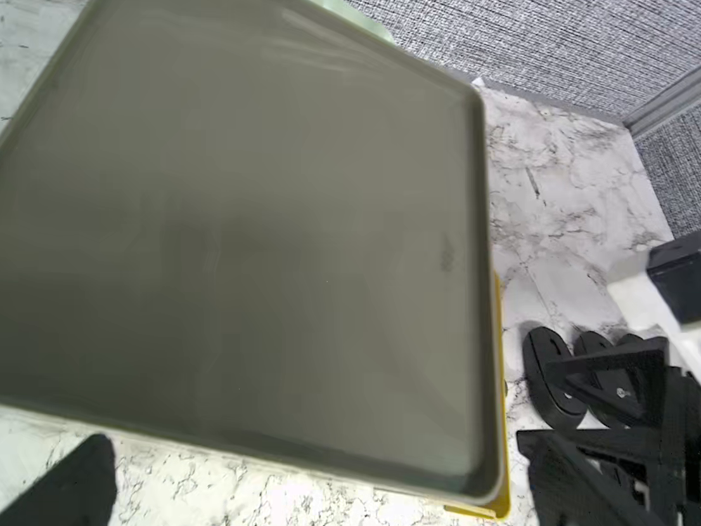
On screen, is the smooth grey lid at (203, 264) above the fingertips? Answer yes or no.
Yes.

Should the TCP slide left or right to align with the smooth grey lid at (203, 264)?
That's left.

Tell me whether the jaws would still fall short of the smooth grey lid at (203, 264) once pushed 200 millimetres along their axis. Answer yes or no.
no

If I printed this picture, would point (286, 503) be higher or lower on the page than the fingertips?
In the picture, point (286, 503) appears lower than the fingertips.

